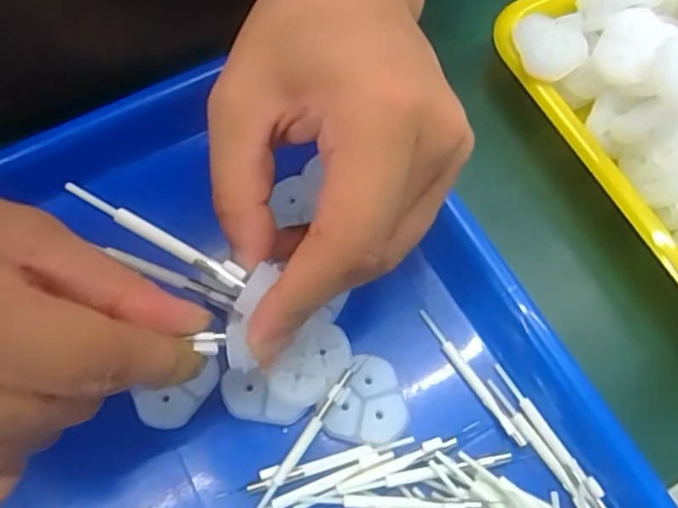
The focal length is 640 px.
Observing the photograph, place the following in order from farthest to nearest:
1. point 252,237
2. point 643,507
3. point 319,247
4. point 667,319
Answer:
point 667,319, point 643,507, point 252,237, point 319,247

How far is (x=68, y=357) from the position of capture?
0.553 ft

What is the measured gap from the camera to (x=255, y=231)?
219mm

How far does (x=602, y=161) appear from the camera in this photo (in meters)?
0.300

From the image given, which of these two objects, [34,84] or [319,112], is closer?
[319,112]

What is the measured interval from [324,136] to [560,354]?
0.453ft

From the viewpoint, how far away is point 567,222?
0.319 m

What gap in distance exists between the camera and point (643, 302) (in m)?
0.301

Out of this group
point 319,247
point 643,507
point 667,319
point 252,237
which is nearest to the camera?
point 319,247

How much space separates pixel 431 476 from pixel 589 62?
0.211 metres

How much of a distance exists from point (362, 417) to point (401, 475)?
27mm

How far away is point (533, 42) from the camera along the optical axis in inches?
12.50

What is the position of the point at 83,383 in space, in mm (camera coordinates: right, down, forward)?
(-69, 35, 174)

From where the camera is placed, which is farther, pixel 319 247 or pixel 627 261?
pixel 627 261

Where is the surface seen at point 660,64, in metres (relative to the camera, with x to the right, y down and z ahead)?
(0.147, -0.087, 0.292)

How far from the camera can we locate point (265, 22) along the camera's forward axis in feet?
0.724

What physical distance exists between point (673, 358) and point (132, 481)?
244mm

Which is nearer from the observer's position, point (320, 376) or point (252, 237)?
point (252, 237)

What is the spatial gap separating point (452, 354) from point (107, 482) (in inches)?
6.16

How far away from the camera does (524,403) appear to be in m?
0.273

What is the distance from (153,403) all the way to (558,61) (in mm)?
246

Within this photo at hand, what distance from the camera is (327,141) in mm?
191

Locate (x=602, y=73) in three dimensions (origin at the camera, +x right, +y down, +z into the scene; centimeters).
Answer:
(12.9, -8.8, 31.4)
